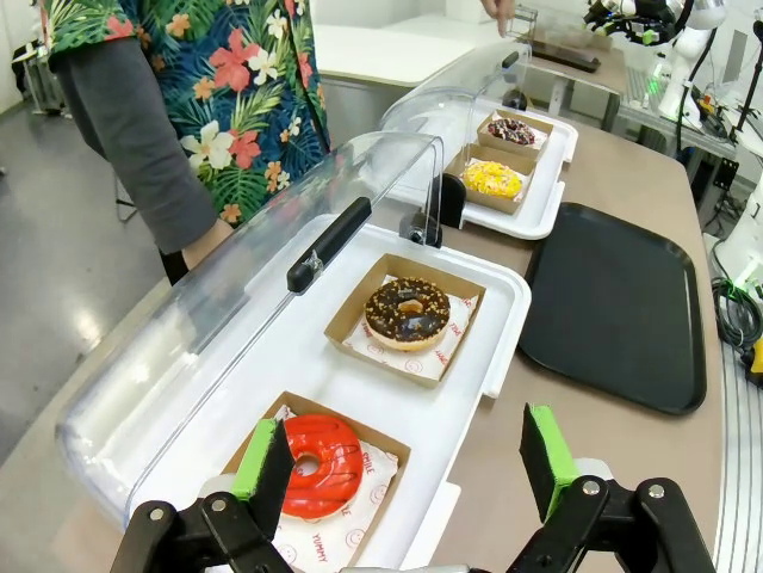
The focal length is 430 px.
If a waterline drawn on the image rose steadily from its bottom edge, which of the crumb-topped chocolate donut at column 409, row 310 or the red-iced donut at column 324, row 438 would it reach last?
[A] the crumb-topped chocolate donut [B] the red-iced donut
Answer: A
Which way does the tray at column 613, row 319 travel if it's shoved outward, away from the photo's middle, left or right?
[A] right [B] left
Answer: A
